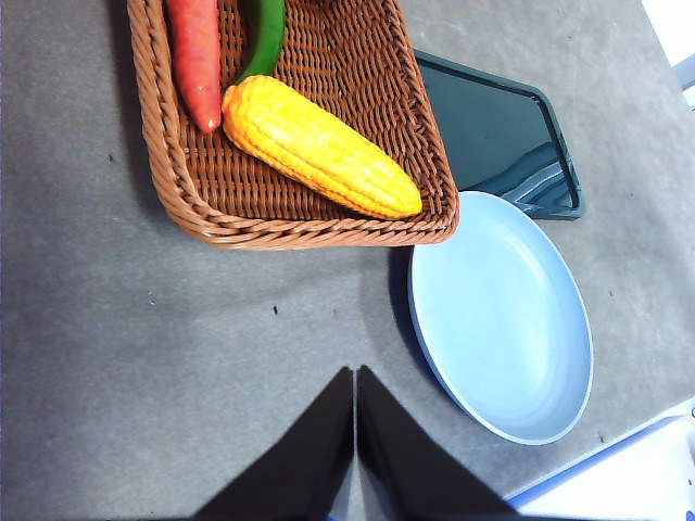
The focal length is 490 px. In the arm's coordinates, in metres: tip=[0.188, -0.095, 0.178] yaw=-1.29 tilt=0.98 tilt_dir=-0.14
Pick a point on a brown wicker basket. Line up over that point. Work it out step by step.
Brown wicker basket: at (196, 200)
Where the gripper would land: (186, 458)
Gap right in the image ≈ -0.029 m, after correcting for the viewing angle (in raw pixels, the point is right of the landing spot)
Gap up in the image ≈ 0.104 m
Image right, in the arm's axes = (cos(yaw), sin(yaw)) = (cos(-1.29), sin(-1.29)) = (0.277, -0.961)
Image up, in the arm's axes = (-sin(yaw), cos(yaw)) = (0.961, 0.277)
Move = gap right × image right + gap up × image up = -0.029 × (0.277, -0.961) + 0.104 × (0.961, 0.277) = (0.092, 0.057) m
New position = tip + move = (0.188, -0.095) + (0.092, 0.057) = (0.280, -0.038) m
Length of the move = √(0.092² + 0.057²) = 0.108 m
Lined up before moving (within 0.02 m)? 0.108 ≥ 0.02, so no
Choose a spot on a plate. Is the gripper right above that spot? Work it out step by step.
Plate: at (501, 316)
Where the gripper would land: (186, 458)
Gap right in the image ≈ 0.241 m
Gap up in the image ≈ 0.124 m
Image right, in the arm's axes = (cos(yaw), sin(yaw)) = (cos(-1.29), sin(-1.29)) = (0.277, -0.961)
Image up, in the arm's axes = (-sin(yaw), cos(yaw)) = (0.961, 0.277)
Move = gap right × image right + gap up × image up = 0.241 × (0.277, -0.961) + 0.124 × (0.961, 0.277) = (0.186, -0.197) m
New position = tip + move = (0.188, -0.095) + (0.186, -0.197) = (0.374, -0.292) m
Length of the move = √(0.186² + (-0.197)²) = 0.271 m
Lined up (within 0.02 m)? 0.271 ≥ 0.02, so no
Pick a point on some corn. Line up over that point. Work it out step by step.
Corn: at (320, 147)
Where the gripper would land: (186, 458)
Gap right in the image ≈ 0.036 m
Gap up in the image ≈ 0.168 m
Image right, in the arm's axes = (cos(yaw), sin(yaw)) = (cos(-1.29), sin(-1.29)) = (0.277, -0.961)
Image up, in the arm's axes = (-sin(yaw), cos(yaw)) = (0.961, 0.277)
Move = gap right × image right + gap up × image up = 0.036 × (0.277, -0.961) + 0.168 × (0.961, 0.277) = (0.171, 0.012) m
New position = tip + move = (0.188, -0.095) + (0.171, 0.012) = (0.359, -0.083) m
Length of the move = √(0.171² + 0.012²) = 0.171 m
Lined up before moving (within 0.02 m)? 0.171 ≥ 0.02, so no
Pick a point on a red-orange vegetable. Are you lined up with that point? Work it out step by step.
Red-orange vegetable: at (196, 54)
Where the gripper would land: (186, 458)
Gap right in the image ≈ -0.041 m, after correcting for the viewing angle (in raw pixels, the point is right of the landing spot)
Gap up in the image ≈ 0.211 m
Image right, in the arm's axes = (cos(yaw), sin(yaw)) = (cos(-1.29), sin(-1.29)) = (0.277, -0.961)
Image up, in the arm's axes = (-sin(yaw), cos(yaw)) = (0.961, 0.277)
Move = gap right × image right + gap up × image up = -0.041 × (0.277, -0.961) + 0.211 × (0.961, 0.277) = (0.191, 0.098) m
New position = tip + move = (0.188, -0.095) + (0.191, 0.098) = (0.379, 0.003) m
Length of the move = √(0.191² + 0.098²) = 0.215 m
Lined up (within 0.02 m)? 0.215 ≥ 0.02, so no
